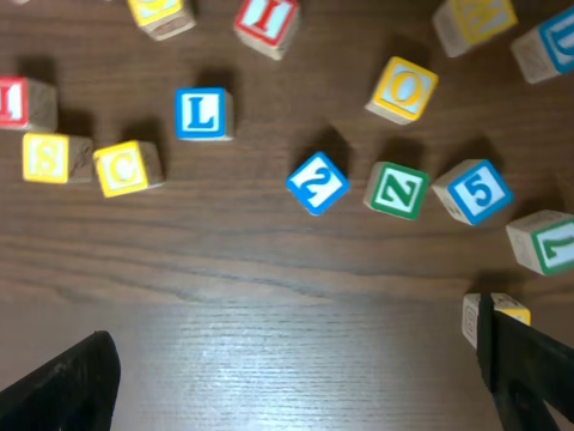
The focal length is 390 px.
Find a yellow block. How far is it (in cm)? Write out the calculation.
Pixel: (118, 161)
Edges: (114, 145), (126, 192)
Span in pixels = sqrt((126 - 114)**2 + (192 - 145)**2) = 49 px
Actual span ~ 3.1 cm
Depth = focal length * actual span / span in pixels = 390 * 3.1 / 49 = 24.7 cm
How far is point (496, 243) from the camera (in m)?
0.267
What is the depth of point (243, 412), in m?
0.294
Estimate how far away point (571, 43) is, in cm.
22.0
